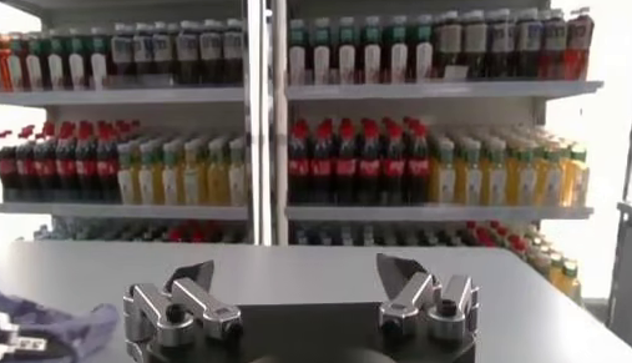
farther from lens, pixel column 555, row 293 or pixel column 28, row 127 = pixel column 28, row 127
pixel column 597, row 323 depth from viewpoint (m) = 0.510
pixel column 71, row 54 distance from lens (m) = 1.222
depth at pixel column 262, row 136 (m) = 1.105
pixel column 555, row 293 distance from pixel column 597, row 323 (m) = 0.072
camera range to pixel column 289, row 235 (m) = 1.408
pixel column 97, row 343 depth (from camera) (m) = 0.436
